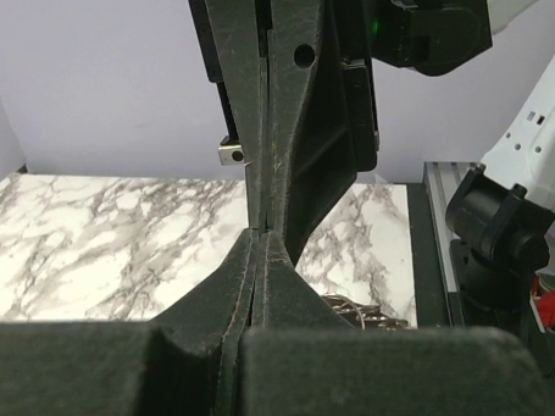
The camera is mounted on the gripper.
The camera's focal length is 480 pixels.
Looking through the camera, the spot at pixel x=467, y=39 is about 0.305m away.
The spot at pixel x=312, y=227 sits 0.183m from the camera.
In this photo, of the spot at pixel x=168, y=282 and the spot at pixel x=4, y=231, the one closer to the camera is the spot at pixel x=168, y=282.
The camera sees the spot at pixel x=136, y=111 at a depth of 0.817m.
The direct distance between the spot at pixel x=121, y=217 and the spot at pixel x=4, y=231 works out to 0.174m.
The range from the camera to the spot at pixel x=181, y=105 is 0.795m.
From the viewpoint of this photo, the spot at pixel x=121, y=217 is 0.724m away.
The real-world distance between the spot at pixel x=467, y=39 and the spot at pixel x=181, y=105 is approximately 0.572m.
